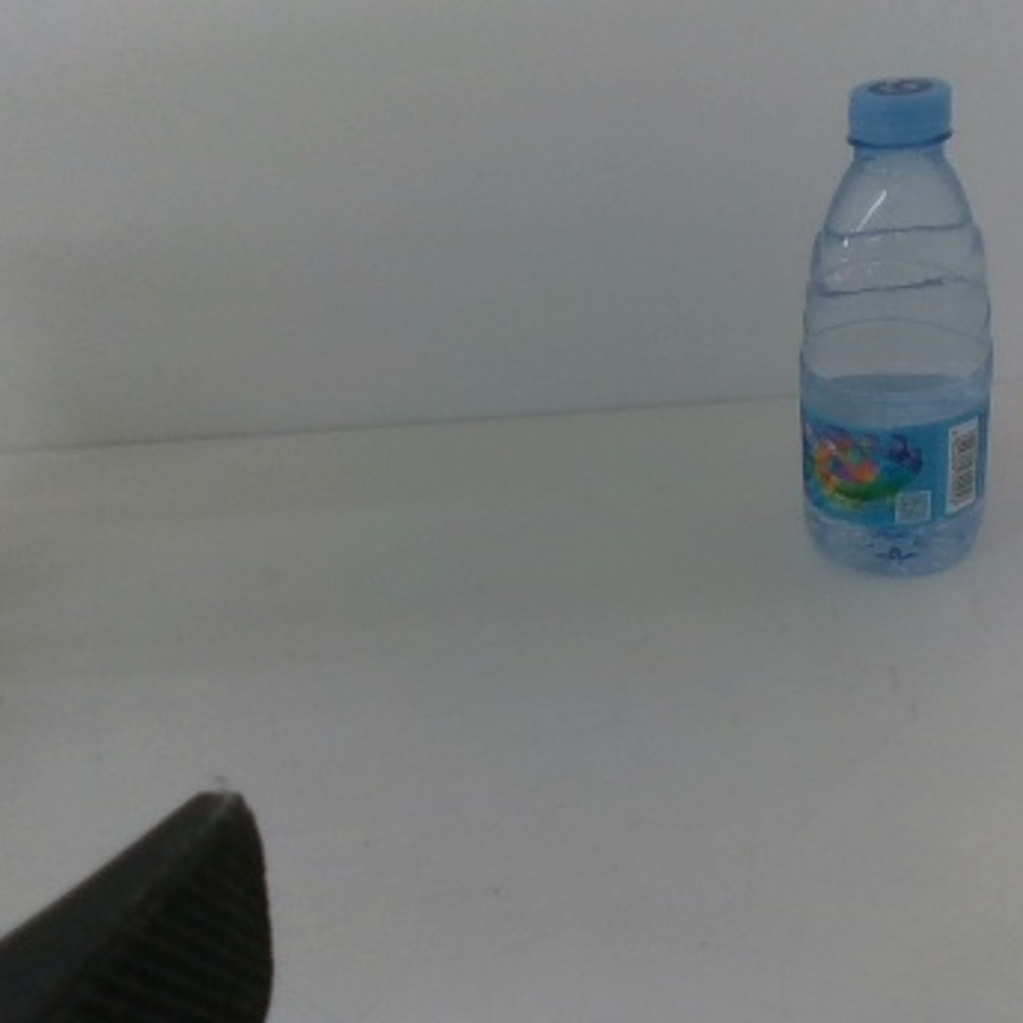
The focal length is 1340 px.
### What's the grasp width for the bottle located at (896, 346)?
6.2 cm

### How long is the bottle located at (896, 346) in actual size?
16.5 cm

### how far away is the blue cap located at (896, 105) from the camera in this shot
42.5 cm

